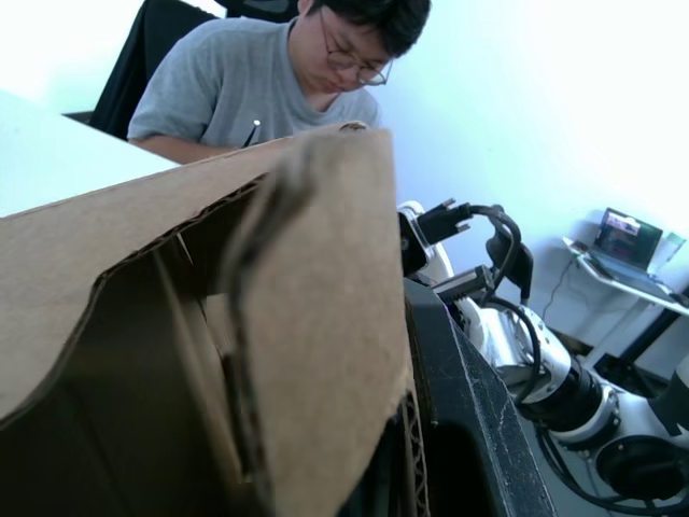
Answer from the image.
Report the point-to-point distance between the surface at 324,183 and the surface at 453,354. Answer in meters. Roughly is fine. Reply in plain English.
roughly 0.04 m

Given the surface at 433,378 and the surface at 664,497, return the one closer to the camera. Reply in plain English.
Pretty sure it's the surface at 433,378.

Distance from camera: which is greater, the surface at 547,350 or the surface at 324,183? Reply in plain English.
The surface at 547,350 is further away.

